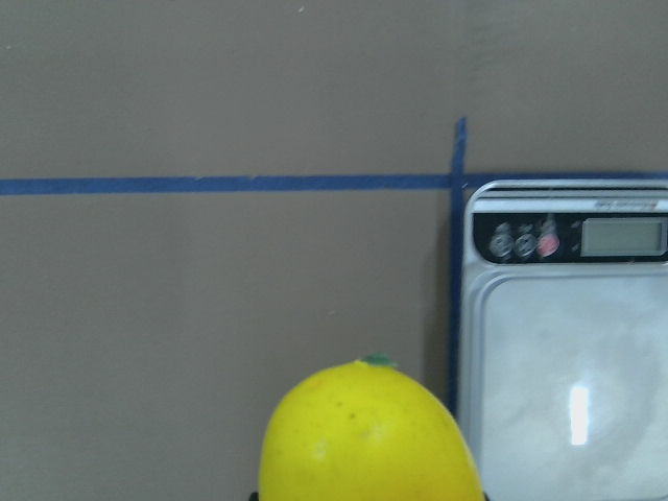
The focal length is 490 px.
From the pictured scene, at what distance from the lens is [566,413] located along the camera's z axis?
294 millimetres

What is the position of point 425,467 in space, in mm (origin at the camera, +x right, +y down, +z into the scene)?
(23, 55, 124)

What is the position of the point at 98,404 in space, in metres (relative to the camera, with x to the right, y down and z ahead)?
(-0.150, 0.096, 0.308)

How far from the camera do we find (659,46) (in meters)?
0.319

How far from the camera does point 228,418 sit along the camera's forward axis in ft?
1.033

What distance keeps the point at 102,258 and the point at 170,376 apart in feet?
0.281

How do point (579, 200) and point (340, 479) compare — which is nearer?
point (340, 479)

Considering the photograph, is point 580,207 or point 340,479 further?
point 580,207

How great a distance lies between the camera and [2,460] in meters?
0.307

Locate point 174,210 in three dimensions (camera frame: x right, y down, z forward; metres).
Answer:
(-0.100, -0.027, 0.304)

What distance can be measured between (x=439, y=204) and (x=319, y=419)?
0.212 meters

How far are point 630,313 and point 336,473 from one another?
24.9 centimetres

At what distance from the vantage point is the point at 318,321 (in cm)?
31.5

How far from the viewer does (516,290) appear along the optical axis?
28.9 cm

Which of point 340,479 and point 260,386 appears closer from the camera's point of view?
point 340,479

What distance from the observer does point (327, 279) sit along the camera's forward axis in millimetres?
314

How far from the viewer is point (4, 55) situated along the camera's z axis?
290mm

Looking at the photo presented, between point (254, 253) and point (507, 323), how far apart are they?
0.528 ft

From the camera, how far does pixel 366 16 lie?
30.5 centimetres

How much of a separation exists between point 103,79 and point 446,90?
0.698 ft

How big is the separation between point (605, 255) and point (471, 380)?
116 mm
